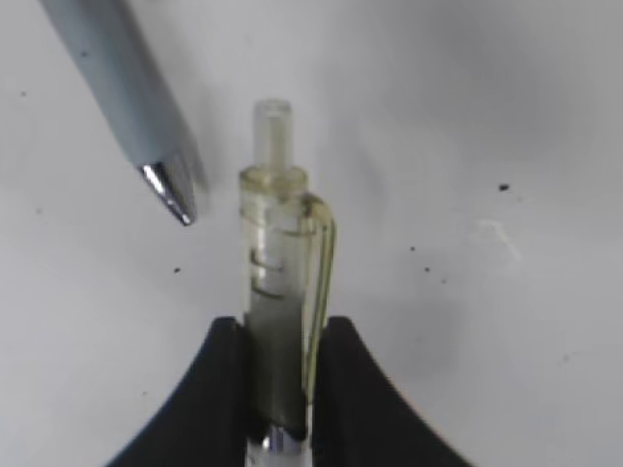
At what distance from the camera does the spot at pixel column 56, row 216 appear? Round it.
14 cm from the camera.

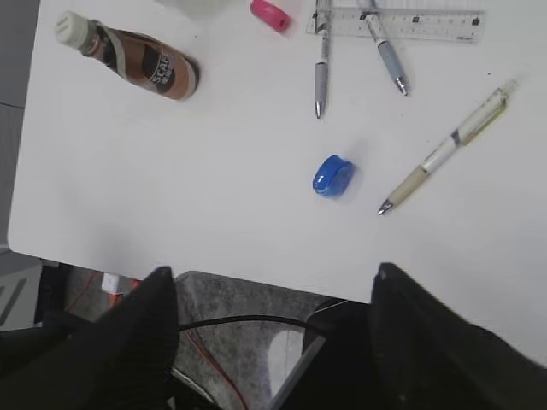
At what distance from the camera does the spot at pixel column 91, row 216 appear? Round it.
63 cm from the camera.

